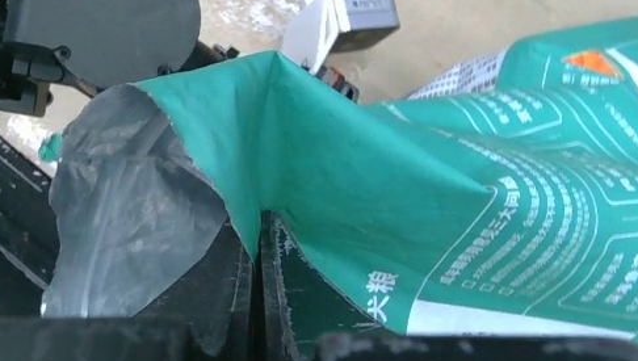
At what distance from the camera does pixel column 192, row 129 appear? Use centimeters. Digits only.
11.4
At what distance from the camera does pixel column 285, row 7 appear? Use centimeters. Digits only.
40.8
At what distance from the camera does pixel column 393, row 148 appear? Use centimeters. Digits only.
14.9
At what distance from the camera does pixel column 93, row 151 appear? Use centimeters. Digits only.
15.4
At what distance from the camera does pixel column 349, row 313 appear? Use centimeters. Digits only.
8.7
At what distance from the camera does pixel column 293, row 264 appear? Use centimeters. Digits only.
10.9
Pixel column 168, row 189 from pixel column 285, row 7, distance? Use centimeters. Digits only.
29.1
